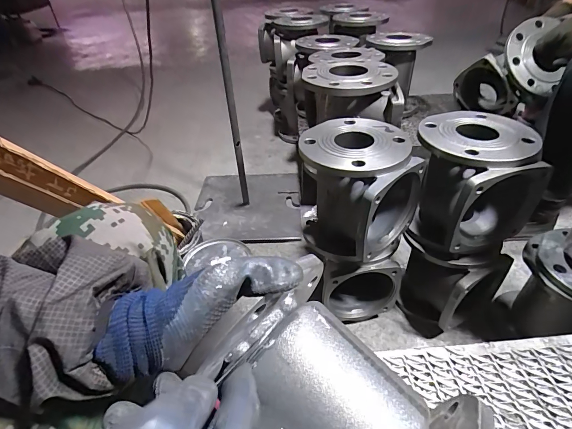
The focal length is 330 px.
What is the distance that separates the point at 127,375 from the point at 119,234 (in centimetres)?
13.0

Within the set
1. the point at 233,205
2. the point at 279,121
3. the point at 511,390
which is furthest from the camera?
the point at 279,121

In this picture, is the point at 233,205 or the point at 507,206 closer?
the point at 507,206

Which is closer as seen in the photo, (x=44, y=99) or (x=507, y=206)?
(x=507, y=206)

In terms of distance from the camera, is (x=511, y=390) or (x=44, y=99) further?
(x=44, y=99)

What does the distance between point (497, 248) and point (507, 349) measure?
207 mm

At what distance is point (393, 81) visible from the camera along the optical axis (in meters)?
0.61

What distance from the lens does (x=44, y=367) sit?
0.682 ft

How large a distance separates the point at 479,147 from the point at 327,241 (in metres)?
0.29

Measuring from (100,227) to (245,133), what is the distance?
1153 mm

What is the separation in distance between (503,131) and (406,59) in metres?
0.49

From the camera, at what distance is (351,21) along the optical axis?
3.355ft

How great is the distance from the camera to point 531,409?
0.40 m

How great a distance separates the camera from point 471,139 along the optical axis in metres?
0.50

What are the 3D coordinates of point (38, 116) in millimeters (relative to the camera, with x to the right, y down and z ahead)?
(-1361, -538, 1797)

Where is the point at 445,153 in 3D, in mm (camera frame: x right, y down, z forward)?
(241, -92, 493)

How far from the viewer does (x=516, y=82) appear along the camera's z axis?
73.0 centimetres

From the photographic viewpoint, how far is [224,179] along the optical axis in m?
1.17

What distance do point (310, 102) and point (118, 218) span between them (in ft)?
2.55

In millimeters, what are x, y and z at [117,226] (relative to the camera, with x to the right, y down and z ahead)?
(-162, 11, 315)

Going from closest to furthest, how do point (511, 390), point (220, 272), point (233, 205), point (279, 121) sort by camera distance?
1. point (220, 272)
2. point (511, 390)
3. point (233, 205)
4. point (279, 121)

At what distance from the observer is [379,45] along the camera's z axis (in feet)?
2.85

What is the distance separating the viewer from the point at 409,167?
493mm
